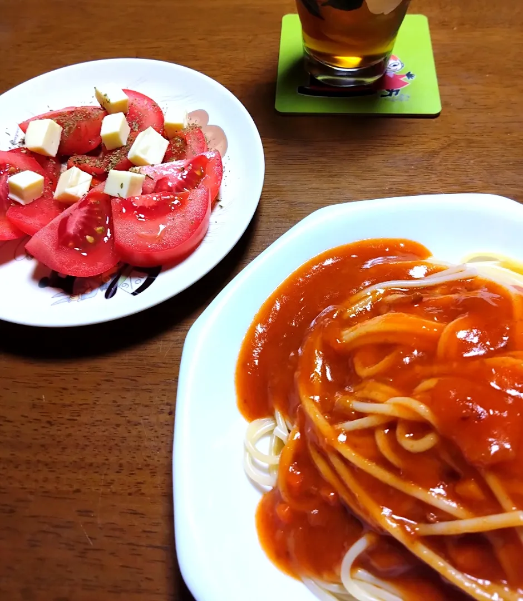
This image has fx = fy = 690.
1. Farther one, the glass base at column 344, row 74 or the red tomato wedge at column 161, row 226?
glass base
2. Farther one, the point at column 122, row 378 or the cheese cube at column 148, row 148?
cheese cube at column 148, row 148
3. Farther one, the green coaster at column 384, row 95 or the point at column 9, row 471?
green coaster at column 384, row 95
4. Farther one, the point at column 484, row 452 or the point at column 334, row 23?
point at column 334, row 23
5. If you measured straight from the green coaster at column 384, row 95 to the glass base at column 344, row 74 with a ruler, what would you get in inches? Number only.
1.1
